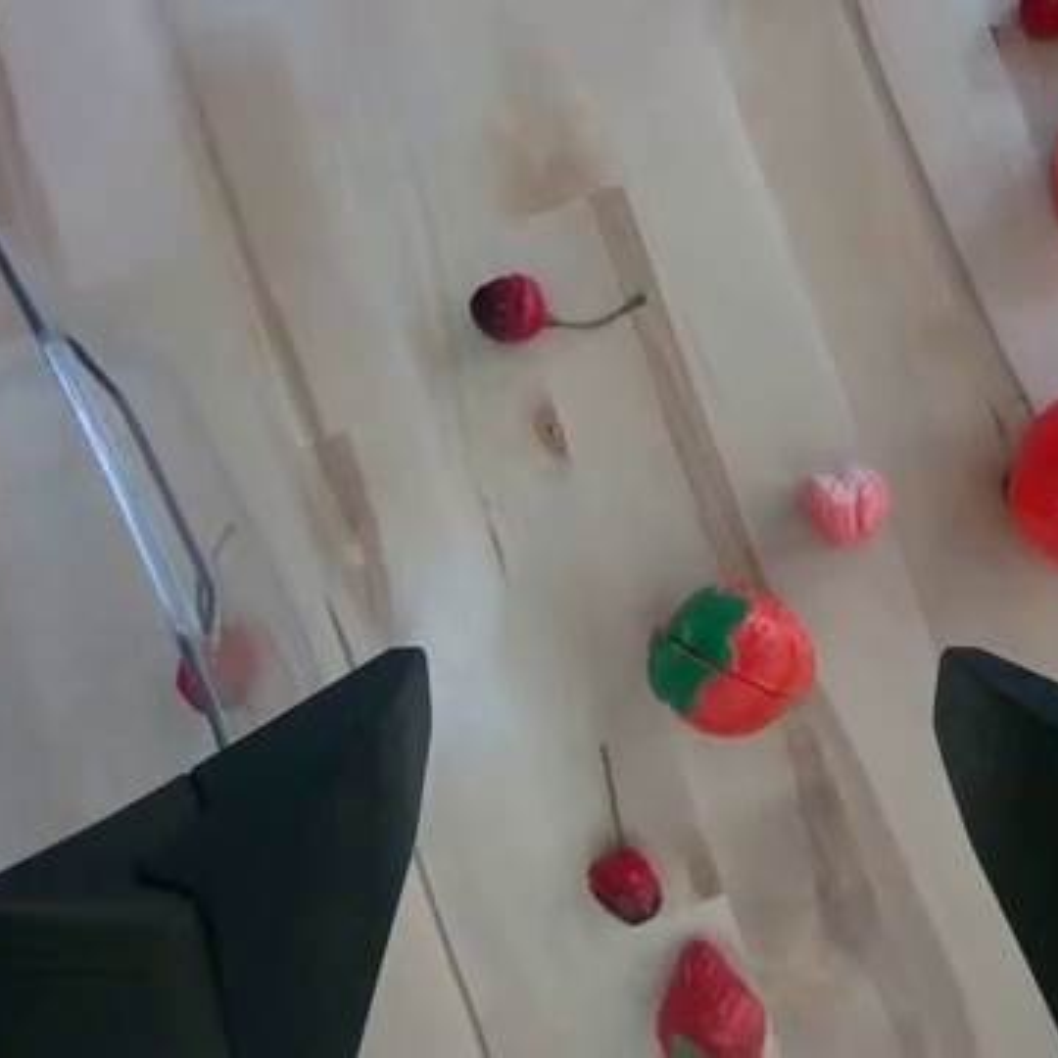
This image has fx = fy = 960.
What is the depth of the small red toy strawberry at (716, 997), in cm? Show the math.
Physical size ≈ 2.8 cm
Edge pixels: (662, 997), (756, 997)
Apparent size = 756 − 662 = 94 px
Depth = focal length × physical size ÷ apparent size = 960 × 2.8 ÷ 94 = 28.6 cm
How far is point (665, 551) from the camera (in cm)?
30.4
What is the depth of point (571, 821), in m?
0.299
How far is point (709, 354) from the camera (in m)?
0.308
